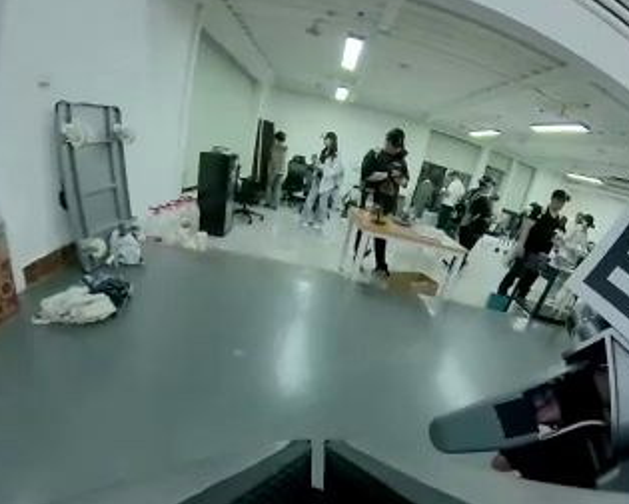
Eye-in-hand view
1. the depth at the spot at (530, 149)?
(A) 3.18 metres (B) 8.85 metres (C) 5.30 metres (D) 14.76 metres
C
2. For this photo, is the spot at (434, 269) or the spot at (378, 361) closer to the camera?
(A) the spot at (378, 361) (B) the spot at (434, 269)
A
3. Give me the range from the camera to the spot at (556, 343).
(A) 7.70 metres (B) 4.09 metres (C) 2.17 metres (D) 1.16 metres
C
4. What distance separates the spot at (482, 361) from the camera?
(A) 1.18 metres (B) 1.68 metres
B
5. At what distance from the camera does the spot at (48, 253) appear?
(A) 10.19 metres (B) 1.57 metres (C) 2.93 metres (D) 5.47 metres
B
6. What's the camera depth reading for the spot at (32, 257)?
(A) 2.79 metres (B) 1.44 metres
B
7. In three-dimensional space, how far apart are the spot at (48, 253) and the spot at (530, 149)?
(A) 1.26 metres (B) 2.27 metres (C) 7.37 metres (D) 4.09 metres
C
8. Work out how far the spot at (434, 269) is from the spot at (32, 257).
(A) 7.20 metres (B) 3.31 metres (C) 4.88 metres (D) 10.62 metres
C
